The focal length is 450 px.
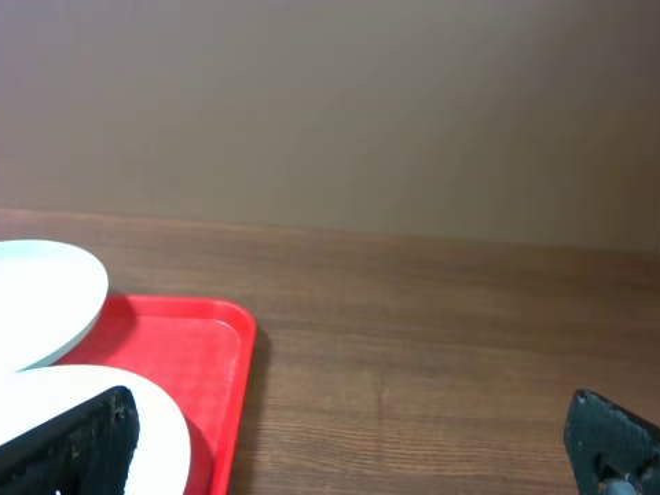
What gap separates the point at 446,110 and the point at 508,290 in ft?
0.776

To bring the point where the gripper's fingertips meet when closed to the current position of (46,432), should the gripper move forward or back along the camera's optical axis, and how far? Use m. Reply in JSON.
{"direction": "back", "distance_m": 0.022}

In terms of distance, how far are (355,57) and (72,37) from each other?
0.330 m

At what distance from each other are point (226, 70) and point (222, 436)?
0.417m

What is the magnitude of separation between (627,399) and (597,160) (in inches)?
13.65

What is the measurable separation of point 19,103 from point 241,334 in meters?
0.429

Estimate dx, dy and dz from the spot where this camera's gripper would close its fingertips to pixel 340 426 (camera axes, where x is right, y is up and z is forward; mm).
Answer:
(3, -95, 227)

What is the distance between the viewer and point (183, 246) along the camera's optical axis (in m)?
0.556

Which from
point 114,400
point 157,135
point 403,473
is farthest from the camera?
point 157,135

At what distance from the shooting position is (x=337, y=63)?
0.534 meters

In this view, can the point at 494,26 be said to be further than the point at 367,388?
Yes

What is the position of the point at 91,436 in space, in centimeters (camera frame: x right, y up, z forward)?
(-4.2, -3.3, 8.1)

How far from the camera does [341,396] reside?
34.9cm

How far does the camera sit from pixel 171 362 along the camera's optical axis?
0.369m

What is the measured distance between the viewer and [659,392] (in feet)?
1.229

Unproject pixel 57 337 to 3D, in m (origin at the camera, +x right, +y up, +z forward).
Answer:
(-0.223, -0.074, 0.374)

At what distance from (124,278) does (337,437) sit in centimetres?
29.7

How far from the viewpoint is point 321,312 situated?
0.451 meters

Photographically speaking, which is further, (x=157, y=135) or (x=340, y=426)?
(x=157, y=135)

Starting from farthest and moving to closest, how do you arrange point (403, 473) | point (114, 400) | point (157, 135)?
point (157, 135) → point (403, 473) → point (114, 400)

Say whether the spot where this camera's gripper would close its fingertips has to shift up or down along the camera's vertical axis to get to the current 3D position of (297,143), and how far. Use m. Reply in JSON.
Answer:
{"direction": "up", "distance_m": 0.169}

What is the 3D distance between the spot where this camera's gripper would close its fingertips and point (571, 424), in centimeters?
4.6

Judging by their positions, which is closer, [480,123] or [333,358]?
[333,358]

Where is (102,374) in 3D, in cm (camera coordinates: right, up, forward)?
(-15.9, -8.9, 31.9)

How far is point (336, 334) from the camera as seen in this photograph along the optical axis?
419mm

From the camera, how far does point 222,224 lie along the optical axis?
624 millimetres

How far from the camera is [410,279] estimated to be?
52.2cm
